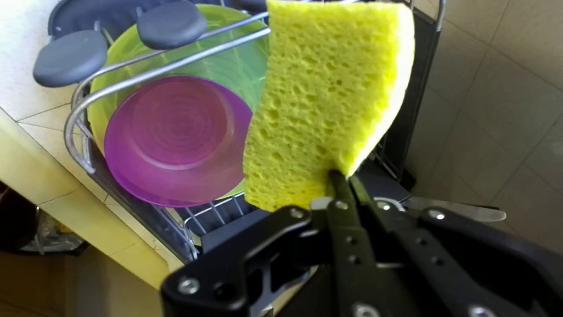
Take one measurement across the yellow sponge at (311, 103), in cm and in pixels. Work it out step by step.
Actual size ≈ 6.4 cm
Edges: (262, 96), (395, 116)
Apparent size = √((395 − 262)² + (116 − 96)²) = 134 px
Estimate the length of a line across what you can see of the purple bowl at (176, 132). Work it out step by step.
Actual size ≈ 11.4 cm
Edges: (167, 206), (184, 76)
Apparent size = √((184 − 167)² + (206 − 76)²) = 131 px
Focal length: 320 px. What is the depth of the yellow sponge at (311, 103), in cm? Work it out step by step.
Distance from the camera = focal length × actual size / apparent size = 320 × 6.4 / 134 = 15.3 cm
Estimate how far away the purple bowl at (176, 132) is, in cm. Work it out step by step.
Distance from the camera = focal length × actual size / apparent size = 320 × 11.4 / 131 = 27.8 cm
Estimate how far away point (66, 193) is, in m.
0.388
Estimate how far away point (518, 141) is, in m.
0.402
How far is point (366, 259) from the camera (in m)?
0.089
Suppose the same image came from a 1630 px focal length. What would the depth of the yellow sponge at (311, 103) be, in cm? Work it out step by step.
Distance from the camera = focal length × actual size / apparent size = 1630 × 6.4 / 134 = 77.9 cm
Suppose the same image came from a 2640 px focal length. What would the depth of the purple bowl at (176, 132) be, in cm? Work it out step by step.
Distance from the camera = focal length × actual size / apparent size = 2640 × 11.4 / 131 = 229.7 cm
